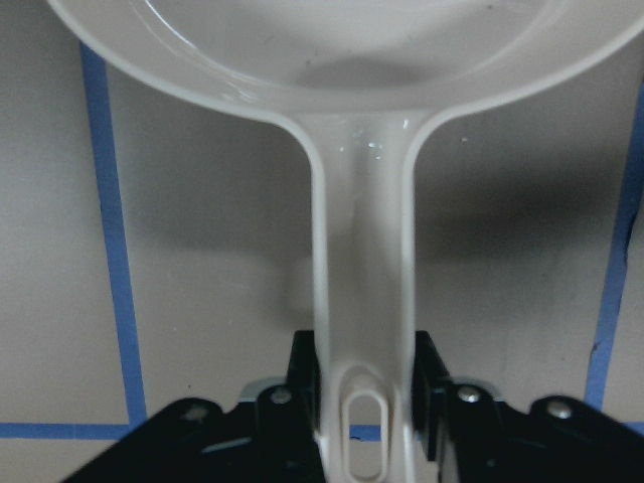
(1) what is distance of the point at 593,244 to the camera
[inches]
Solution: 8.6 inches
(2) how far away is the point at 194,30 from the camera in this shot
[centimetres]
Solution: 18.9 centimetres
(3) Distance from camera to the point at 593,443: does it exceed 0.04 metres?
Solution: yes
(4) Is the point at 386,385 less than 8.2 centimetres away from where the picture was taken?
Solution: no
